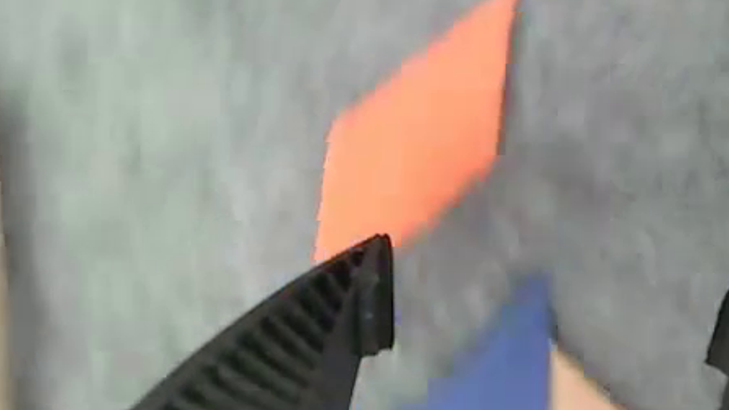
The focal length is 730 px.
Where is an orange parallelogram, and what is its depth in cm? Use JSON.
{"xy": [419, 126], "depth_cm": 15.2}
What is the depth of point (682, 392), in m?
0.165
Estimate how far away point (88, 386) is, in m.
0.154
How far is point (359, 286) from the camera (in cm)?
11.3
